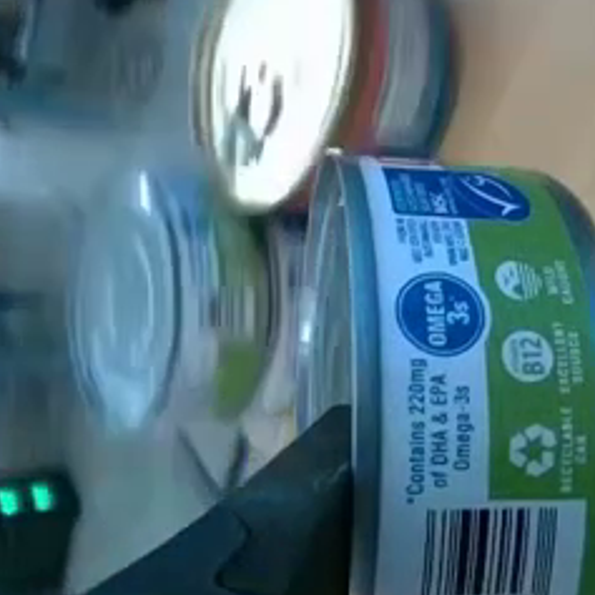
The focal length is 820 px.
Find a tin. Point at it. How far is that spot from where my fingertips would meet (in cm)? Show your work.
Where the fingertips would meet: at (471, 446), depth ≈ 11.0 cm
Tin: at (169, 317), depth ≈ 23.1 cm
Forward = object depth - fingertip depth = 23.1 - 11.0 = 12.1 cm
Right of the fingertips ≈ -7.5 cm
Down from the fingertips ≈ -1.5 cm
Distance = sqrt(forward^2 + right^2 + down^2) = sqrt(12.1^2 + (-7.5)^2 + (-1.5)^2) = 14.3 cm
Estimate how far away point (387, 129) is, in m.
0.227
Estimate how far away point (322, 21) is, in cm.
22.2
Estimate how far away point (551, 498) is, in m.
0.088
